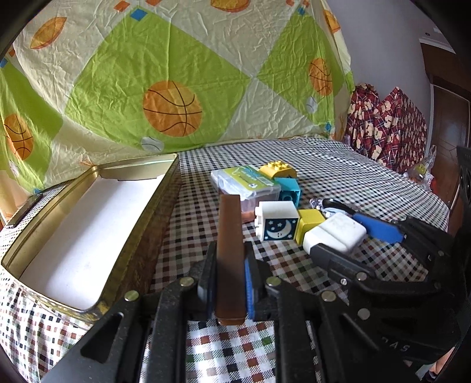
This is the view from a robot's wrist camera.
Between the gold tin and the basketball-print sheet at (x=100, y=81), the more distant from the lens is the basketball-print sheet.
